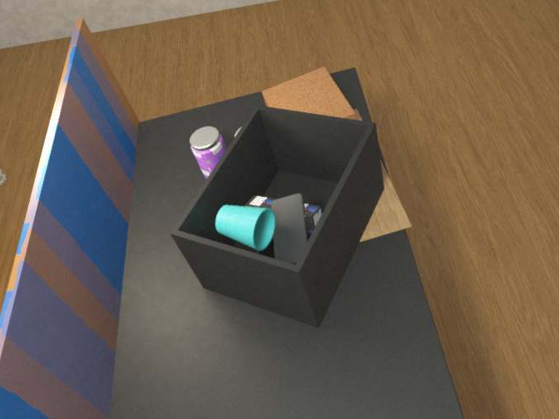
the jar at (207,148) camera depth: 4.8 ft
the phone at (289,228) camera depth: 3.9 ft
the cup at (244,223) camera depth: 3.7 ft
